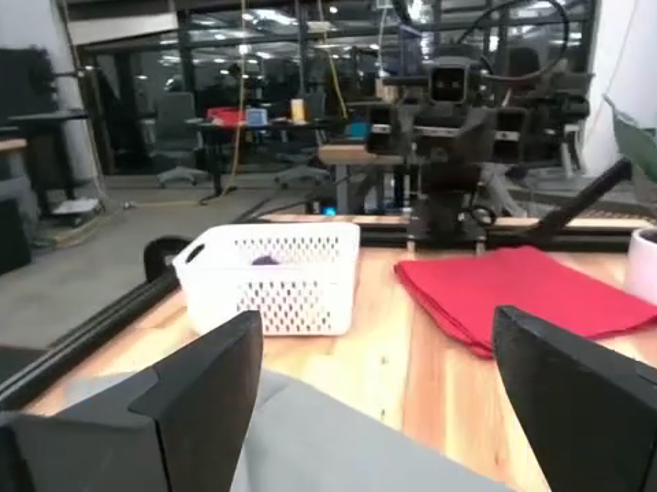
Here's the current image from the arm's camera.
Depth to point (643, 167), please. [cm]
47 cm
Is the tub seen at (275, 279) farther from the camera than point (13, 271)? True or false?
false
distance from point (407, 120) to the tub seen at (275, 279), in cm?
24 cm
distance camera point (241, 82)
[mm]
4695 mm
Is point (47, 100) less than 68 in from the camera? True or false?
false
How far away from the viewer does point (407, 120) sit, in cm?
51 cm
